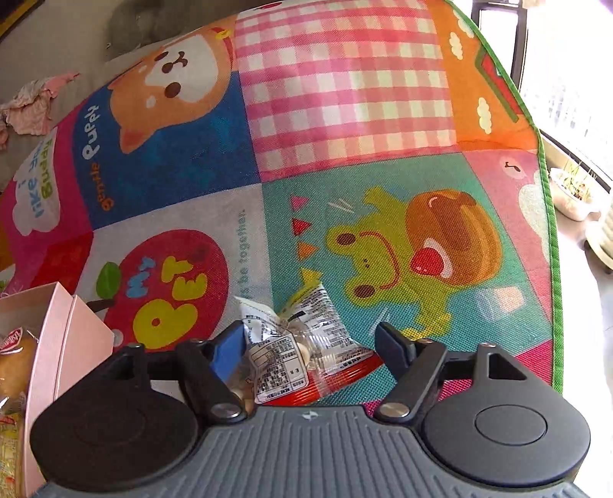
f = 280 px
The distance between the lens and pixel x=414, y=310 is 178 mm.
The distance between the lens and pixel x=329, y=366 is 125 mm.
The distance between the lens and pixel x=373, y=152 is 245 mm.
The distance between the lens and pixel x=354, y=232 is 219 mm.
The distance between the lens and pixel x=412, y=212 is 220 mm.
